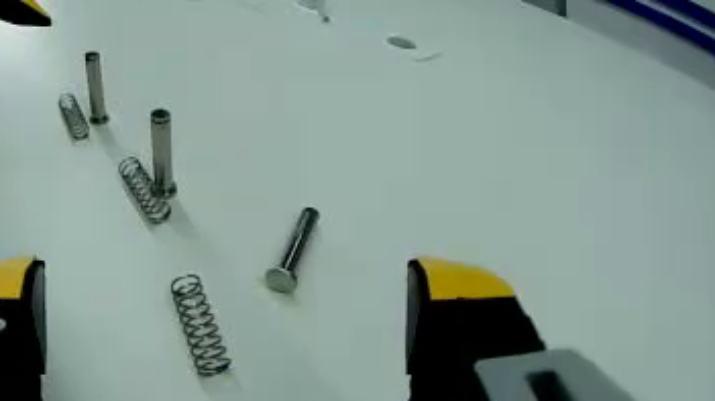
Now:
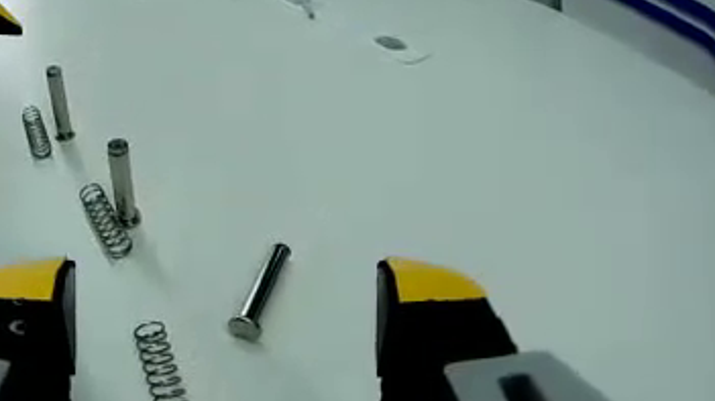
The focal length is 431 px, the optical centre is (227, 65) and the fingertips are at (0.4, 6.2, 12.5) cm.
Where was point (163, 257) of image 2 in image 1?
[198, 223]
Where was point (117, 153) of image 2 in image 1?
[159, 122]
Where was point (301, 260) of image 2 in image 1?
[326, 229]
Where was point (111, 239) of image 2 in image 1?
[149, 207]
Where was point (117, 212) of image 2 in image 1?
[155, 183]
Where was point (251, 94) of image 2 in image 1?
[273, 86]
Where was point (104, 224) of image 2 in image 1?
[143, 195]
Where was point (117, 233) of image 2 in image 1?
[155, 202]
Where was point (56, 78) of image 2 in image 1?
[94, 63]
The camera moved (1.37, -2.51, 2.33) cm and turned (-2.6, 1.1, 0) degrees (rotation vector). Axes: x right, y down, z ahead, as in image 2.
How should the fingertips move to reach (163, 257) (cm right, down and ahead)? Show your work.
In image 1: (198, 223)
Lens distortion: too large to triangulate
Depth ≈ 22.0 cm
Right of the camera ≈ -3.5 cm
Down from the camera ≈ 10.6 cm
Offset = (right, down, depth) − fingertips = (-3.5, 10.6, 22.0) − (0.4, 6.2, 12.5) = (-3.9, 4.4, 9.5) cm
Between the fingers? no
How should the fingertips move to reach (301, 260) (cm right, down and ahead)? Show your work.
In image 1: (326, 229)
Lens distortion: too large to triangulate
Depth ≈ 22.3 cm
Right of the camera ≈ 4.2 cm
Down from the camera ≈ 11.0 cm
Offset = (right, down, depth) − fingertips = (4.2, 11.0, 22.3) − (0.4, 6.2, 12.5) = (3.8, 4.8, 9.8) cm
Between the fingers? no
